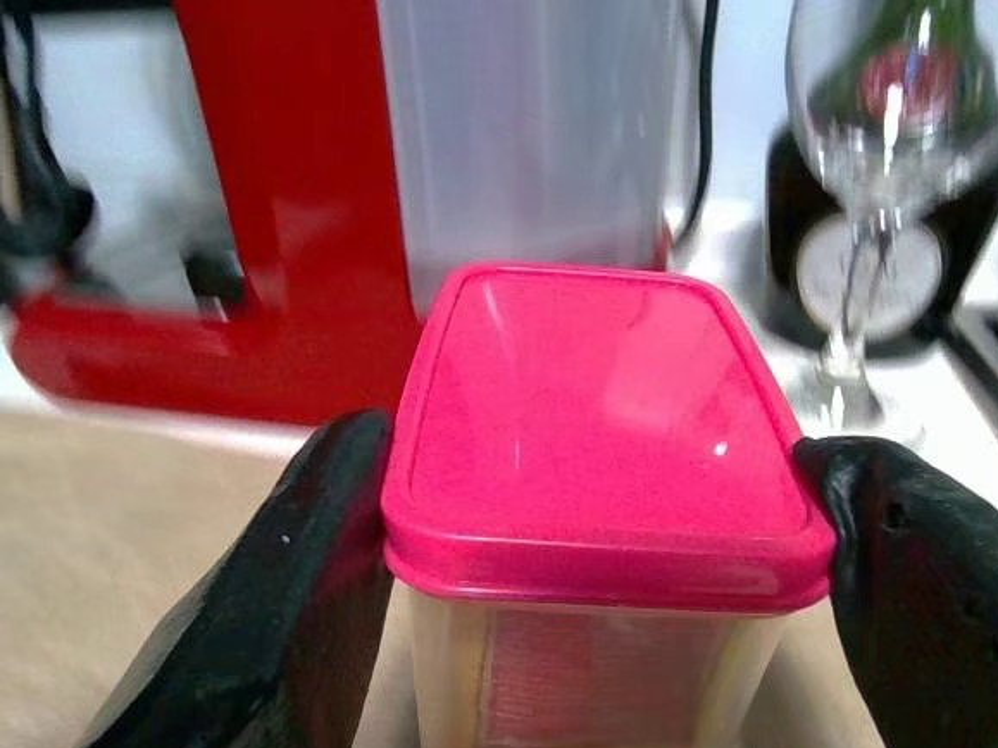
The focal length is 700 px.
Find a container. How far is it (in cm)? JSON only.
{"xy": [607, 535], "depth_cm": 8.1}
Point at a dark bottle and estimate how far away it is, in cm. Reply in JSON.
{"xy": [921, 43], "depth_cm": 23.3}
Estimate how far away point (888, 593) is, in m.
0.078
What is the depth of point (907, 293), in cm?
27.7
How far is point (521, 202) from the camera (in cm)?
20.3
